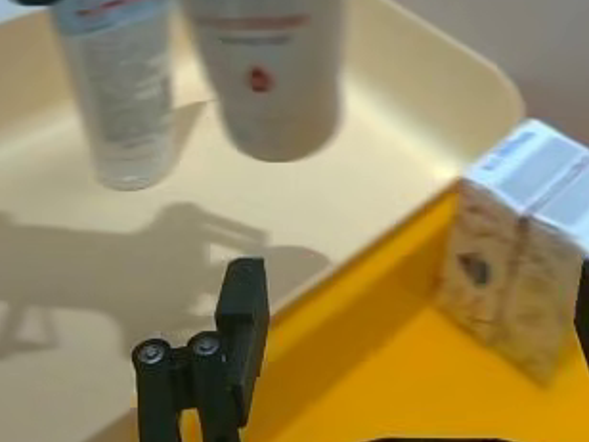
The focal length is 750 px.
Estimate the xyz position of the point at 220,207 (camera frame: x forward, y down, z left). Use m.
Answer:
(0.454, -0.009, 0.042)

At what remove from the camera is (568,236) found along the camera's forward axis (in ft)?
1.007

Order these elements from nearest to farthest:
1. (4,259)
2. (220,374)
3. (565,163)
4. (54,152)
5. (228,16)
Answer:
(220,374) → (228,16) → (565,163) → (4,259) → (54,152)

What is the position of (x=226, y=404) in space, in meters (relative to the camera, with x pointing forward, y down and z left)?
(0.147, 0.034, 0.012)

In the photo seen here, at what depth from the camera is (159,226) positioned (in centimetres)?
44.2

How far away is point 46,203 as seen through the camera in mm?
449

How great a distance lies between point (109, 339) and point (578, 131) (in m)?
0.271

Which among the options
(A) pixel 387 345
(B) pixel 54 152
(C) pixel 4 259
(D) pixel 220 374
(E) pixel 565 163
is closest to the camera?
(D) pixel 220 374

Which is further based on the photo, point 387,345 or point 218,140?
point 218,140

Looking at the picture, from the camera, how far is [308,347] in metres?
0.321

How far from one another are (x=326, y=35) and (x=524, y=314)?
0.590ft

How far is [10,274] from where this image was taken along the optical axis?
1.371 ft

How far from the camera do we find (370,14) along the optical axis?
0.479m

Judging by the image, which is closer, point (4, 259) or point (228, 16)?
point (228, 16)

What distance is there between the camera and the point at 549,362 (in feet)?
1.174

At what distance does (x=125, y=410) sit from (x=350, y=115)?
284 mm

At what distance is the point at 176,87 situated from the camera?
0.521 m

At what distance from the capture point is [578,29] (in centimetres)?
37.0

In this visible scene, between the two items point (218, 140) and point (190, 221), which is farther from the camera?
point (218, 140)

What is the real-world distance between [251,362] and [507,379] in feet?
0.830

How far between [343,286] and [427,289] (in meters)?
0.076

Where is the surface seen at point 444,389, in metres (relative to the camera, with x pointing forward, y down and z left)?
(0.373, 0.082, -0.074)

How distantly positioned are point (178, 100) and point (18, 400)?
222 mm
